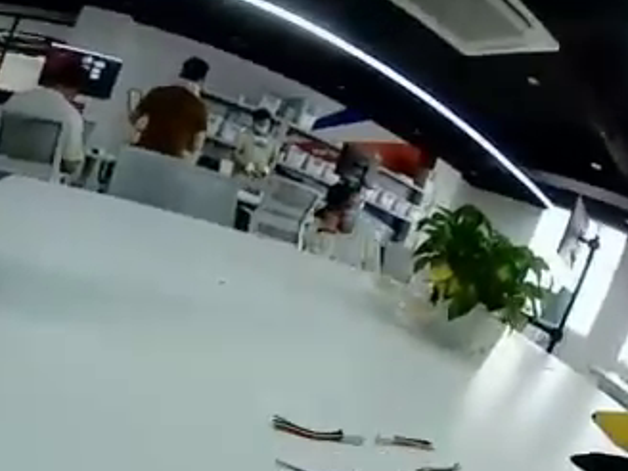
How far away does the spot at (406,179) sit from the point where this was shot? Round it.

~262 in.

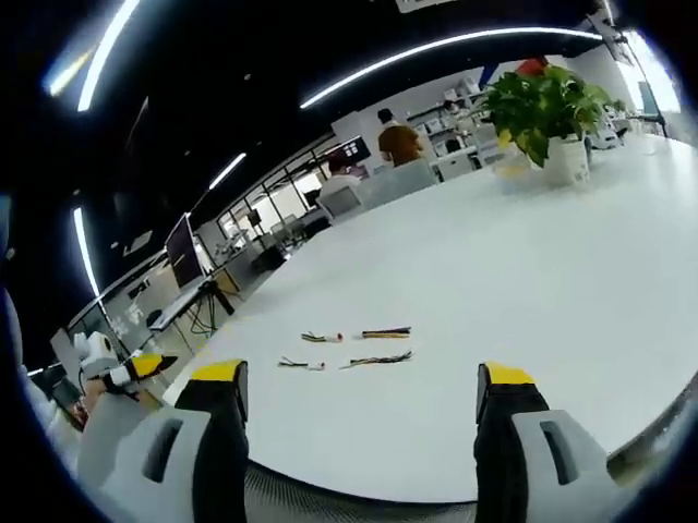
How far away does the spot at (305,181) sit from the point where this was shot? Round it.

~218 in.

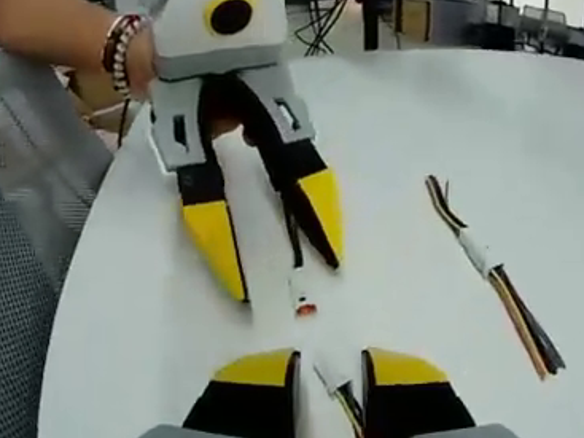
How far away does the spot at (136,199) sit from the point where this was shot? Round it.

~10 in.

